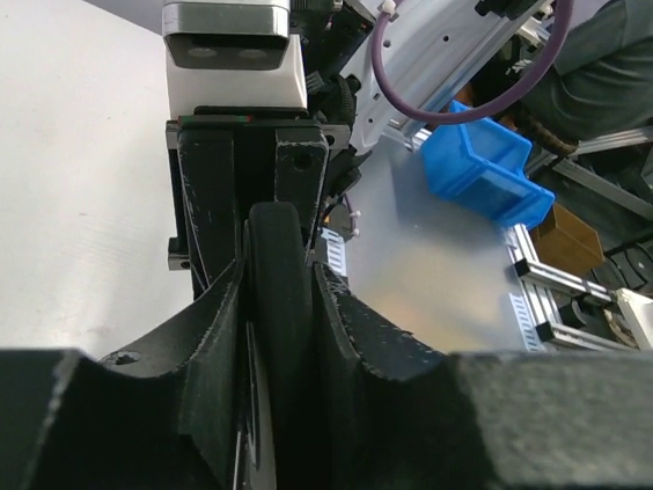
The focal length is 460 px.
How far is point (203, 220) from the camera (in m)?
0.192
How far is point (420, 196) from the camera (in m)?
0.826
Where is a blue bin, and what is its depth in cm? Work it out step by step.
Pixel: (474, 160)
Endpoints: (428, 139), (552, 201)
Apparent size = √((552 - 428)² + (201 - 139)²) = 139 px
Actual size ≈ 25.4 cm
Distance = focal length × actual size / apparent size = 460 × 25.4 / 139 = 84.1 cm
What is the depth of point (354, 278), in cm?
62.7
